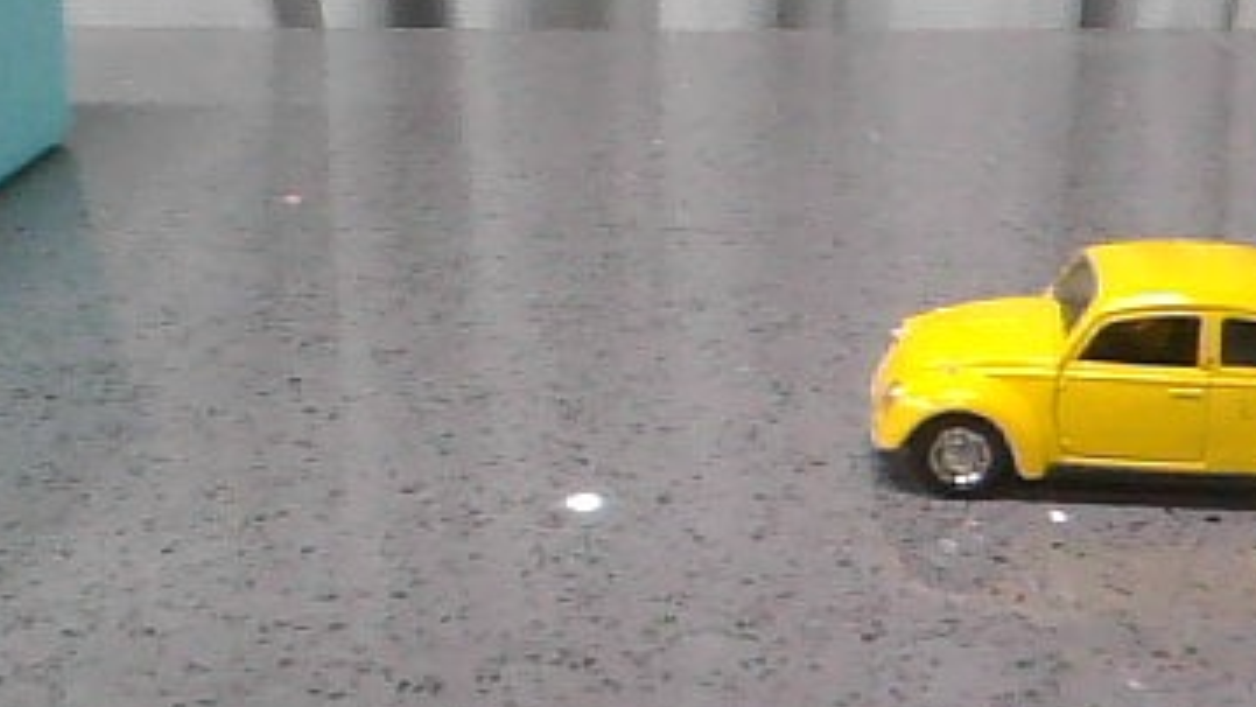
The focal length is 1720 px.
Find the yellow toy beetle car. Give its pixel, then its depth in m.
(1243, 362), 0.304 m
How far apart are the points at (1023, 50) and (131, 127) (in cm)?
39.6
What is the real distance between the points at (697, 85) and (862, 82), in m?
0.09
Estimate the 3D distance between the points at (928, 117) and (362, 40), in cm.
25.5
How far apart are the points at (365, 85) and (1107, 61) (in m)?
0.34
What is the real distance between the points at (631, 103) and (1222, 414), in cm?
61.3
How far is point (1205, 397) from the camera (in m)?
0.30
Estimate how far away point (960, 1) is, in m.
0.75
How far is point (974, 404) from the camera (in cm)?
31.0
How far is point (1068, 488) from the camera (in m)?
0.31
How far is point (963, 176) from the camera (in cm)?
77.8
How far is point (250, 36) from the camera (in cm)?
75.2
